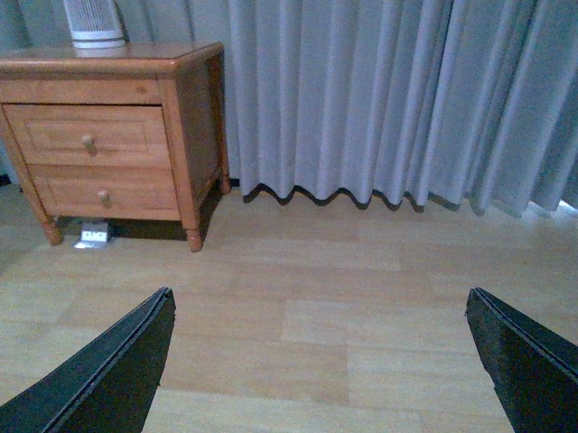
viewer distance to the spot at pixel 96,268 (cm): 98.7
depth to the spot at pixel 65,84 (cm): 77.3
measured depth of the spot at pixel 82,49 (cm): 87.6
